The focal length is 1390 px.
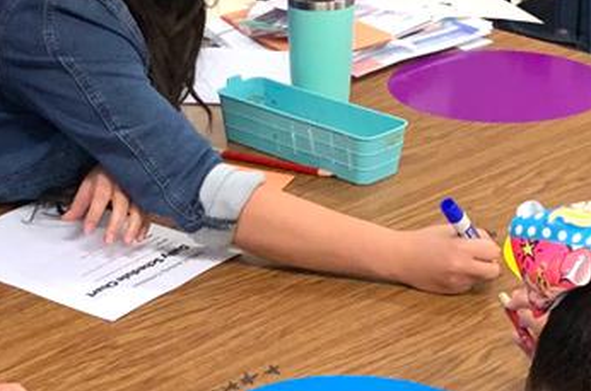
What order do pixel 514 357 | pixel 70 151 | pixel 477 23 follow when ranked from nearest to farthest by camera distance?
pixel 514 357
pixel 70 151
pixel 477 23

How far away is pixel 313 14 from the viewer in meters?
1.92

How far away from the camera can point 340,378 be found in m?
1.38

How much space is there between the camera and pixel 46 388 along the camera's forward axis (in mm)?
1372

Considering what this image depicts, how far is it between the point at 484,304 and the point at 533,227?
461 mm

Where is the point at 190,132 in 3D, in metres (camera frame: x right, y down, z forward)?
(-0.12, -0.07, 1.62)

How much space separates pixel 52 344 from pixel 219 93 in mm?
590

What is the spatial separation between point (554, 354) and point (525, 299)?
13.3 inches

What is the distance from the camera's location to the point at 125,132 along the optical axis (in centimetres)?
160

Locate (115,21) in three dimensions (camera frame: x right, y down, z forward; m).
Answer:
(-0.21, -0.20, 1.62)

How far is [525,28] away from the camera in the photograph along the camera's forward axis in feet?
11.3

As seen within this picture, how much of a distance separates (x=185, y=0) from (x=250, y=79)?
178mm

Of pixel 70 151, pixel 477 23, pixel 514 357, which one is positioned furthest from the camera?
pixel 477 23

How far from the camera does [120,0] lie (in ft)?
5.39

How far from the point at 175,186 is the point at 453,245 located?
327 millimetres

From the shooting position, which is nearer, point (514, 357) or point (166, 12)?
point (514, 357)

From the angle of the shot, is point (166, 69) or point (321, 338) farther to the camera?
point (166, 69)

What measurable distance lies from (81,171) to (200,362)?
422mm

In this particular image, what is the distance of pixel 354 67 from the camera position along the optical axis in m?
2.19

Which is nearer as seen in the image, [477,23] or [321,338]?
[321,338]

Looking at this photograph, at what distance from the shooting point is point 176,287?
1552 mm

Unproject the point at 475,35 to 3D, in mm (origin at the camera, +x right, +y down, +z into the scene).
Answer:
(304, -271, 2324)

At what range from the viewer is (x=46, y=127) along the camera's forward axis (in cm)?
172
